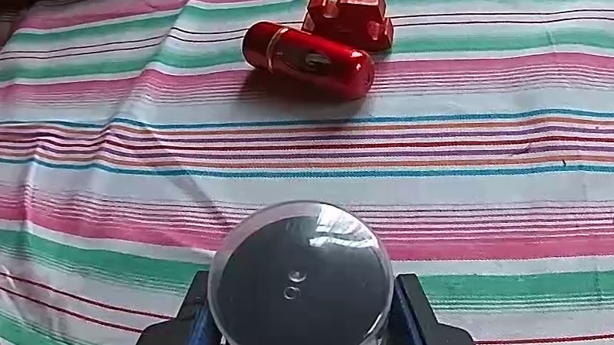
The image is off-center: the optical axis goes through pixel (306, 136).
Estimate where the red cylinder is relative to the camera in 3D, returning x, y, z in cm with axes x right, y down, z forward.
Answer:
0.2, -4.6, 22.5
